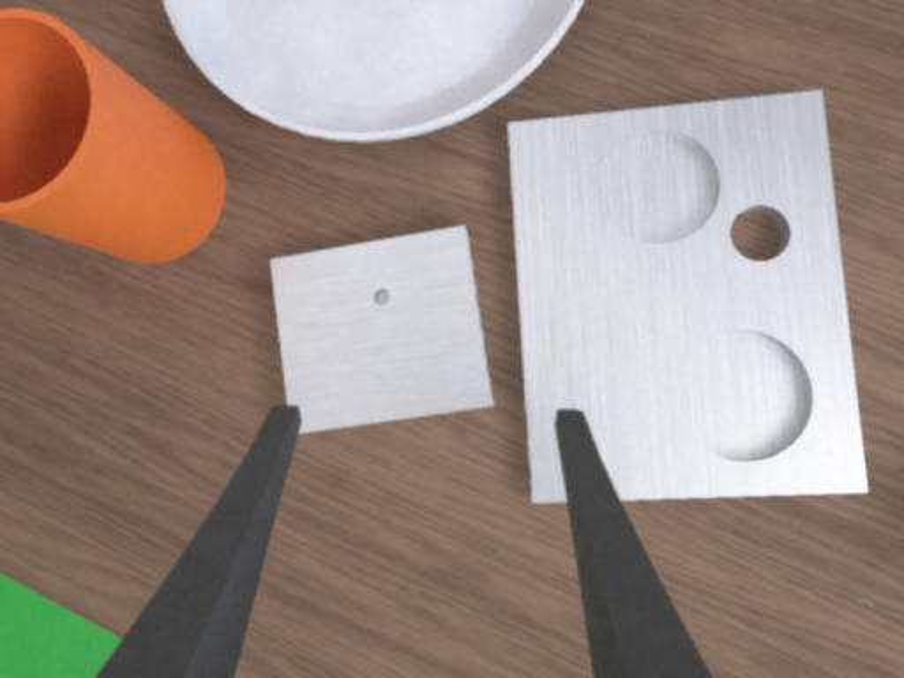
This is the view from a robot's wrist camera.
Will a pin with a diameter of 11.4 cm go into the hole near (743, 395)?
no
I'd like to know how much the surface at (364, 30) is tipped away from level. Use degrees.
0 degrees
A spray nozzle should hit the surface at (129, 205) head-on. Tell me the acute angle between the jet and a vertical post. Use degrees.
90 degrees
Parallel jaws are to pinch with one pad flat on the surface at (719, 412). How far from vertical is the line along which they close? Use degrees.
0 degrees
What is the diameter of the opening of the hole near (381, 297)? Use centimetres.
0.7 cm
